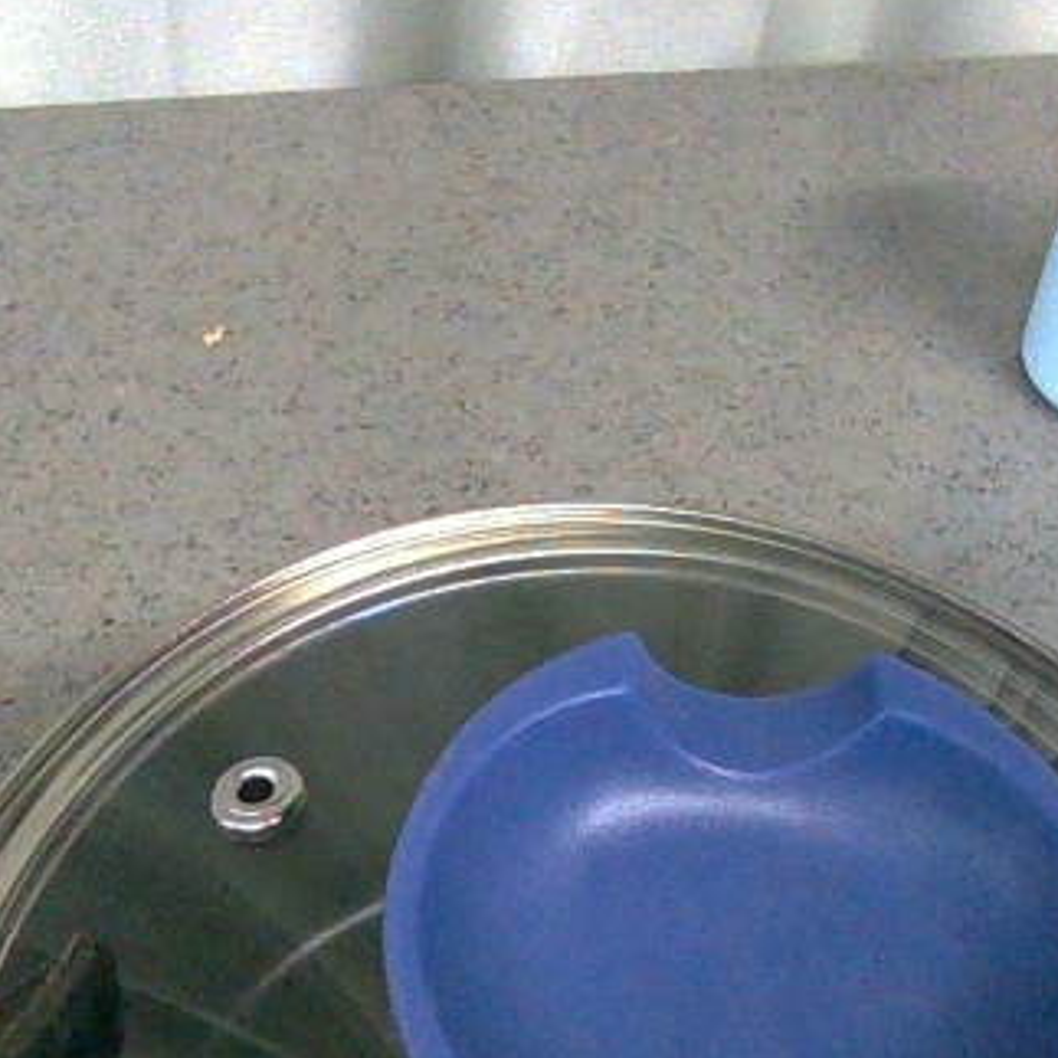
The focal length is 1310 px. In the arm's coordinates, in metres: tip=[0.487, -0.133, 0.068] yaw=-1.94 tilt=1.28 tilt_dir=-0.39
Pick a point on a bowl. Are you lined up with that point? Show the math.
Bowl: at (784, 1007)
Where the gripper would land, going straight down: (627, 996)
Gap right in the picture ≈ 0.013 m
Gap up in the picture ≈ 0.001 m
Picture right, in the arm's axes = (cos(yaw), sin(yaw)) = (cos(-1.94), sin(-1.94)) = (-0.361, -0.933)
Picture up, in the arm's axes = (-sin(yaw), cos(yaw)) = (0.933, -0.361)
Move = gap right × picture right + gap up × picture up = 0.013 × (-0.361, -0.933) + 0.001 × (0.933, -0.361) = (-0.004, -0.012) m
Target = tip + move = (0.487, -0.133) + (-0.004, -0.012) = (0.483, -0.145) m
Distance to move = √((-0.004)² + (-0.012)²) = 0.013 m
Lined up (within 0.02 m)? 0.013 < 0.02, so yes
